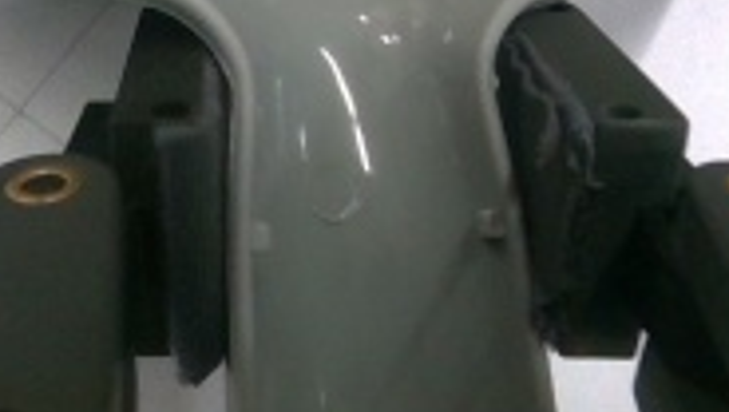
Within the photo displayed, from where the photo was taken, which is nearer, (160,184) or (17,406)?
(17,406)

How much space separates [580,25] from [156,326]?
53mm

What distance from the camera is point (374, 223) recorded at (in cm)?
8.5

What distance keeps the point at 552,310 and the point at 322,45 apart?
35mm

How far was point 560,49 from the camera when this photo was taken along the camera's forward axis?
0.085 m

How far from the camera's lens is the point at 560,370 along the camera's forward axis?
0.127m

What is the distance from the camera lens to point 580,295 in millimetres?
83

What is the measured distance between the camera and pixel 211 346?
0.083 metres

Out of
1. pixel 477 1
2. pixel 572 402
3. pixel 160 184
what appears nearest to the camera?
pixel 160 184

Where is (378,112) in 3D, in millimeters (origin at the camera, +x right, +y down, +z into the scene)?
(1, -10, 87)

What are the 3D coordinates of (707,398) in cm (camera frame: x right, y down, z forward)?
(2.8, 1.5, 7.3)

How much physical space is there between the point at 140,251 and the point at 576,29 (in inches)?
1.95

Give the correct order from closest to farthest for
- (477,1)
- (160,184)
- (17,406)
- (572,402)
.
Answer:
1. (17,406)
2. (160,184)
3. (477,1)
4. (572,402)

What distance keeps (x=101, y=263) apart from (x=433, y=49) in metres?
0.044

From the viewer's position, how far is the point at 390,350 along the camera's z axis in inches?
3.24

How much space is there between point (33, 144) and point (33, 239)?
4.7cm

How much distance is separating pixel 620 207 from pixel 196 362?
4.2cm

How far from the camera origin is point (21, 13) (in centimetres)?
10.9

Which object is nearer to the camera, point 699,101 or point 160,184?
point 160,184

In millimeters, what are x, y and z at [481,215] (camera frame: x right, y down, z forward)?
(11, 1, 86)

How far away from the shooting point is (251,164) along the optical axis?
0.084m

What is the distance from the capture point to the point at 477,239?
86mm

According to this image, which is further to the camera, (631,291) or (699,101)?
(699,101)
